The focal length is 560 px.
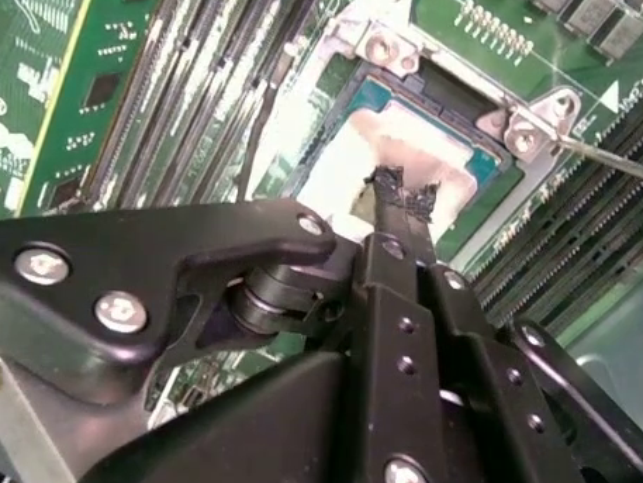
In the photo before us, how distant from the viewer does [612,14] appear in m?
0.135

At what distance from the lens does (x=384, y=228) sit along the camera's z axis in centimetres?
13.7

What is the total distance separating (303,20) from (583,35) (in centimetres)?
7.1

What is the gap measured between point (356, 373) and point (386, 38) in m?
0.096

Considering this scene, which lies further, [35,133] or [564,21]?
[35,133]

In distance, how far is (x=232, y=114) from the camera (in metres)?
0.161

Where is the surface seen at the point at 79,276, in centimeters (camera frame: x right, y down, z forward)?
(-3.1, 0.5, 7.3)

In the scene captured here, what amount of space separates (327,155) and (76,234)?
0.293 feet

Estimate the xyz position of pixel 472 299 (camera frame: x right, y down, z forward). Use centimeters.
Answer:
(3.3, 1.3, 12.3)

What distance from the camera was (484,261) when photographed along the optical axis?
17.9 cm

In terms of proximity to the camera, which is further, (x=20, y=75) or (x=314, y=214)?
(x=20, y=75)

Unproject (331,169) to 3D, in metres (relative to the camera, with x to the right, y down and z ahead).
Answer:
(0.003, -0.020, 0.160)

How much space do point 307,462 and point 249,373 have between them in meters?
0.157

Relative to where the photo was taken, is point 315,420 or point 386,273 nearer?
point 315,420

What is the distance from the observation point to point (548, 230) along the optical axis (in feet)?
0.546

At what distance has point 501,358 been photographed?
0.315 feet

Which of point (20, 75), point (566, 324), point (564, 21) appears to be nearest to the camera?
point (564, 21)

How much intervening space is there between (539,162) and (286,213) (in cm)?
8.6

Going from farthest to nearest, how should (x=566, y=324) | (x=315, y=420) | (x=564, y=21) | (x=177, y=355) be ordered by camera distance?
(x=566, y=324) → (x=564, y=21) → (x=177, y=355) → (x=315, y=420)

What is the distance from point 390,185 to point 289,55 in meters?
0.044

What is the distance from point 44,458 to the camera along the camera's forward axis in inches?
2.53

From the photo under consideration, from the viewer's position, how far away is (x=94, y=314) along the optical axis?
2.70 inches

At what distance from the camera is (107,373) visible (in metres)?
0.067
